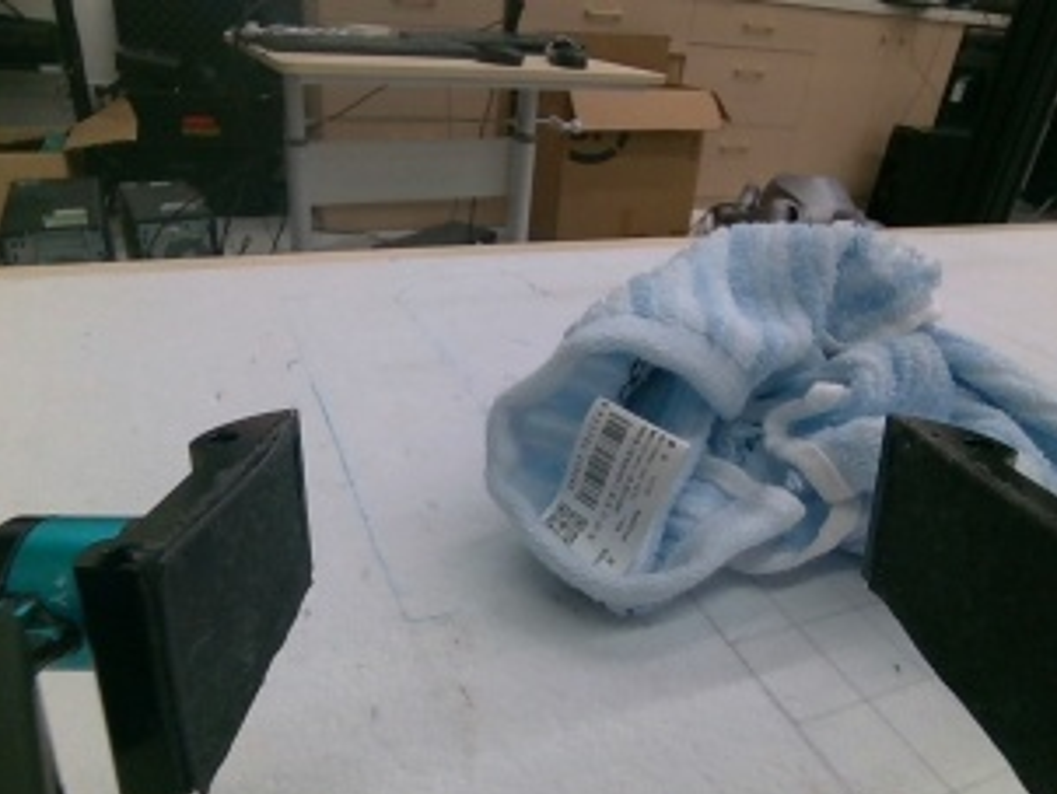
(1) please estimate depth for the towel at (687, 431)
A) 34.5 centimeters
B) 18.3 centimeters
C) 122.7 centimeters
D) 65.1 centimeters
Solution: B)
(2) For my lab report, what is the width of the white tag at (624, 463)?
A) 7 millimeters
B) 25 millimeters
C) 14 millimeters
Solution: B)
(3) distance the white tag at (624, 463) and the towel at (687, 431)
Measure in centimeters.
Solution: 1.8 centimeters
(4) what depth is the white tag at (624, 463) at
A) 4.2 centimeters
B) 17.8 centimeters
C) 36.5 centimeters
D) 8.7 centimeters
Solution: B)
